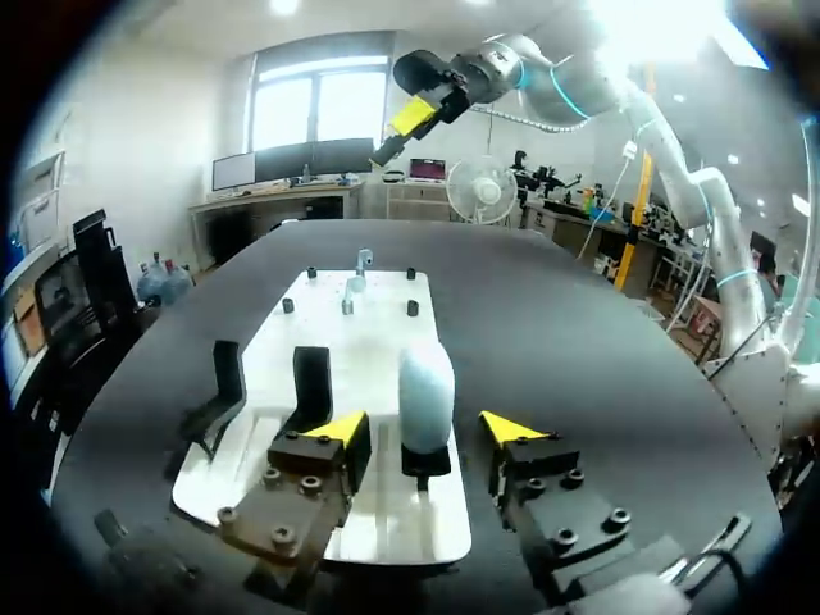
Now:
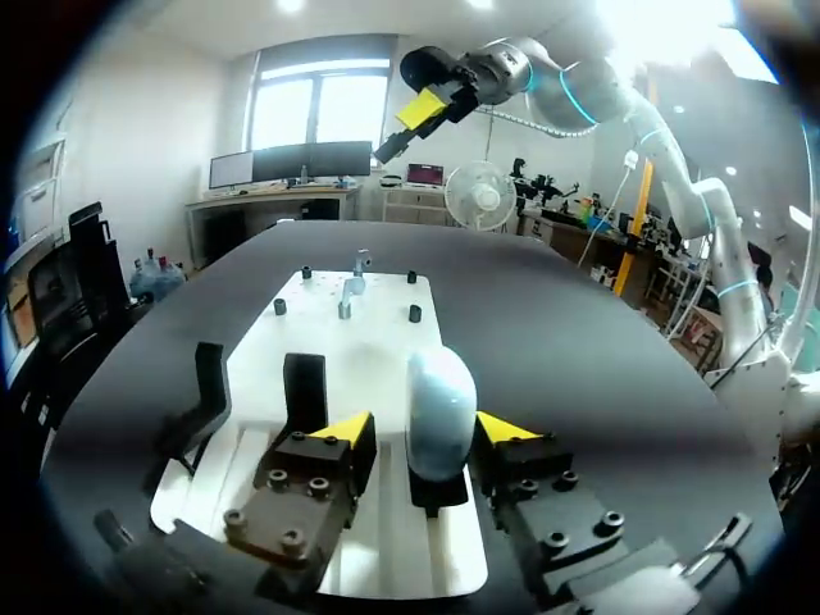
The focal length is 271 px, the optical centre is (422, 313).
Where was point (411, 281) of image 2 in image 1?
[411, 277]
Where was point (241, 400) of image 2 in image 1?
[255, 390]
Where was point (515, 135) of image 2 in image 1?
[515, 127]
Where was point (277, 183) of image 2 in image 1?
[280, 183]
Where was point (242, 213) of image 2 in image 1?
[246, 213]
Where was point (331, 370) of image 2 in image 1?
[335, 361]
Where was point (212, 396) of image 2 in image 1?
[228, 388]
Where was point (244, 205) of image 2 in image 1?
[247, 206]
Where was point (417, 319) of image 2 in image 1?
[414, 313]
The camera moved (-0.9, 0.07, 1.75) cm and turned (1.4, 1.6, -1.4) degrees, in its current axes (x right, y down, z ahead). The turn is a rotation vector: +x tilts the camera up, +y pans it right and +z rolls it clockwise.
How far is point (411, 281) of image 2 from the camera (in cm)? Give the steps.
In image 1: (411, 277)
Lens distortion: small
Corrected for the turn = (411, 277) rotated by (-1.4, -1.6, 1.4) degrees = (404, 283)
Disparity in x = 404 - 411 = -7 px, too small to triangulate
Depth by eye ≈ 29.4 cm
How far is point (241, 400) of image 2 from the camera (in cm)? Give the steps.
In image 1: (255, 390)
Lens distortion: too large to triangulate
Depth by eye ≈ 12.8 cm
